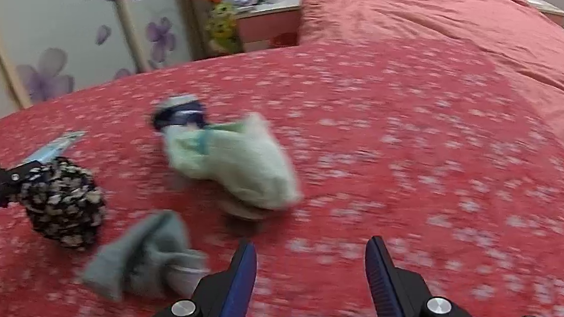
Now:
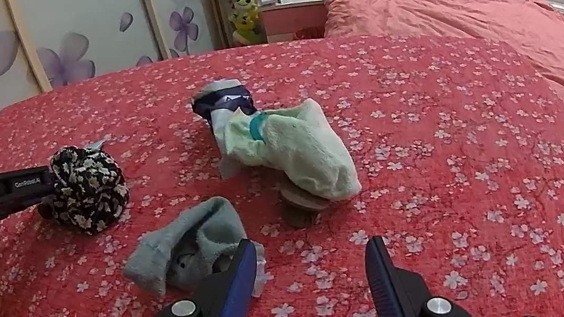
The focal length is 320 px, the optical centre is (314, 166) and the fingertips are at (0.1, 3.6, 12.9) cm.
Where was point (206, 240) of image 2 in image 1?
[153, 251]
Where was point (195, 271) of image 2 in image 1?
[147, 279]
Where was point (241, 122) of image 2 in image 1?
[187, 138]
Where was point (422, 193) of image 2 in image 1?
[362, 200]
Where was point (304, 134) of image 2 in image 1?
[241, 147]
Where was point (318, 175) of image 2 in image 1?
[255, 186]
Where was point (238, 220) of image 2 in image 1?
[183, 231]
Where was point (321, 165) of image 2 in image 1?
[257, 177]
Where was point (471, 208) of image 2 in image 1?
[413, 213]
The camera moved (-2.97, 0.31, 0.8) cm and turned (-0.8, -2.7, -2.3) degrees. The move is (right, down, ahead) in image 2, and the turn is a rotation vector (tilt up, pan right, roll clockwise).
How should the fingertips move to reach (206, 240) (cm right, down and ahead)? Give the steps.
Match in image 1: (153, 251)
Lens distortion: too large to triangulate
Depth ≈ 16.3 cm
Right of the camera ≈ -5.9 cm
Down from the camera ≈ 4.0 cm
Offset = (right, down, depth) − fingertips = (-5.9, 4.0, 16.3) − (0.1, 3.6, 12.9) = (-6.0, 0.4, 3.4) cm
Between the fingers? no
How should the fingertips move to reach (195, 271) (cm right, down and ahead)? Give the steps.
Match in image 1: (147, 279)
Lens distortion: too large to triangulate
Depth ≈ 16.4 cm
Right of the camera ≈ -6.7 cm
Down from the camera ≈ 5.9 cm
Offset = (right, down, depth) − fingertips = (-6.7, 5.9, 16.4) − (0.1, 3.6, 12.9) = (-6.8, 2.3, 3.5) cm
Between the fingers? no
